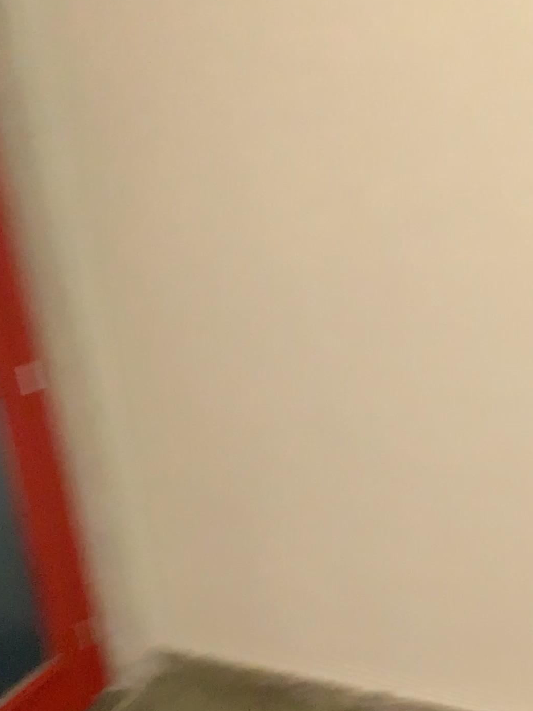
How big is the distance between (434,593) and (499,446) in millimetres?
480

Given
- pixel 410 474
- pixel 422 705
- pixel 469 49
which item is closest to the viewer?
pixel 469 49

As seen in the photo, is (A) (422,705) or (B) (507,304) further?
(A) (422,705)

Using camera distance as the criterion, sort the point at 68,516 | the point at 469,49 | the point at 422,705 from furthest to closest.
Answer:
the point at 68,516, the point at 422,705, the point at 469,49

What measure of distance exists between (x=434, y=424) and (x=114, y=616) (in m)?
1.35

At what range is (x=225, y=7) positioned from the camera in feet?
6.89

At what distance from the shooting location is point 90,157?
7.94ft

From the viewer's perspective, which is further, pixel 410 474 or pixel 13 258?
pixel 13 258

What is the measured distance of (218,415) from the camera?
244 cm

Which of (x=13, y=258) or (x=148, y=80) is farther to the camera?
(x=13, y=258)

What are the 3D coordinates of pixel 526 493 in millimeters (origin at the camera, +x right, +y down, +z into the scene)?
(643, 342, 2052)

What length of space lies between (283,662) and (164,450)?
0.77 metres

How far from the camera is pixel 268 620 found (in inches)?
100

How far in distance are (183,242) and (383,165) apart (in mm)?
631

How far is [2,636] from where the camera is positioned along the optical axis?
2386 mm

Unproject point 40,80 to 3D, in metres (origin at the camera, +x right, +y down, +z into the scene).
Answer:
(-0.65, -0.79, 2.39)

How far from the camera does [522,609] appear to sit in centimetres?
213

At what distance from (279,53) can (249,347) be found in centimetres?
77

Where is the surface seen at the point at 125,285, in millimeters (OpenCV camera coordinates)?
(-425, -212, 2481)

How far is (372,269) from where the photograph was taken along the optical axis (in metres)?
2.09

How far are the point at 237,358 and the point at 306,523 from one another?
0.52 metres

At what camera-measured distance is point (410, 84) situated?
76.0 inches

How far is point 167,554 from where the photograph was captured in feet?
8.80
